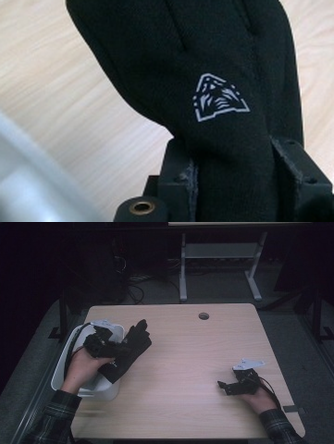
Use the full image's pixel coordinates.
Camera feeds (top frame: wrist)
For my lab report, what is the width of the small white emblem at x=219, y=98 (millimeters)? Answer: 13 millimeters
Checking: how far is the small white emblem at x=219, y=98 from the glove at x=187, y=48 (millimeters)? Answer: 19 millimeters
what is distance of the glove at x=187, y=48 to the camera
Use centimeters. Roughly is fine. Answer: 9 centimeters
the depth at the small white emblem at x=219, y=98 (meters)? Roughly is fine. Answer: 0.09 meters
